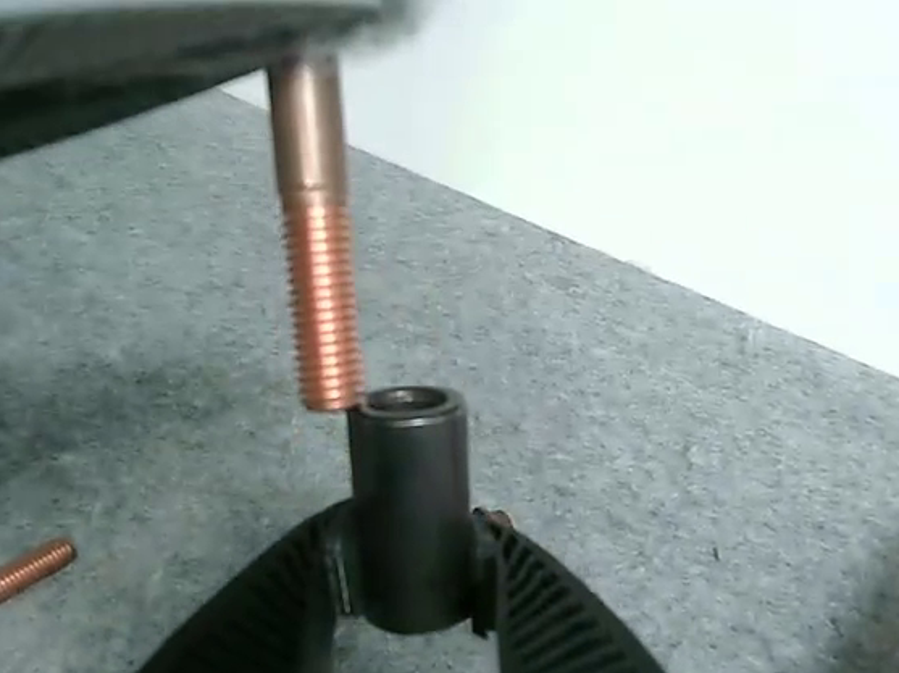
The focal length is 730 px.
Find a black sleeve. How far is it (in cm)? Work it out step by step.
Position in the image: (405, 499)
Opposite edges: (409, 386), (409, 633)
Size in pixels = 633 − 386 = 247 px
Actual size ≈ 4.0 cm
Depth = focal length × actual size / size in pixels = 730 × 4.0 / 247 = 11.8 cm
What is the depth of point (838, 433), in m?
0.366
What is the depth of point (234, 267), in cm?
40.5
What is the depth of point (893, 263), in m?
0.398
